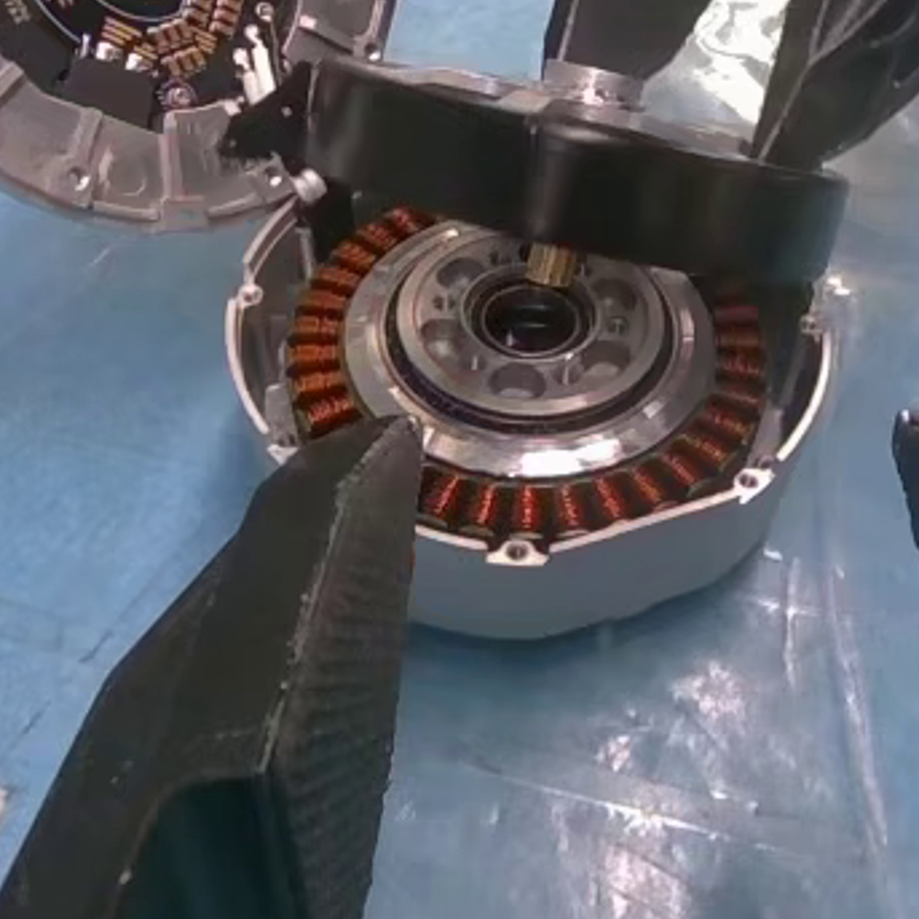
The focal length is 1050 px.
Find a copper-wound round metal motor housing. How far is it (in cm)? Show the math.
Pixel: (612, 416)
Edge pixels: (464, 630), (542, 288)
Size in the image = √((542 − 464)² + (630 − 288)²) = 351 px
Actual size ≈ 5.2 cm
Depth = focal length × actual size ÷ size in the image = 1050 × 5.2 ÷ 351 = 15.6 cm
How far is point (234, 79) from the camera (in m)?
0.172
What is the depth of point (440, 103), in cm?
12.4
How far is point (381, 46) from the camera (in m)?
0.185
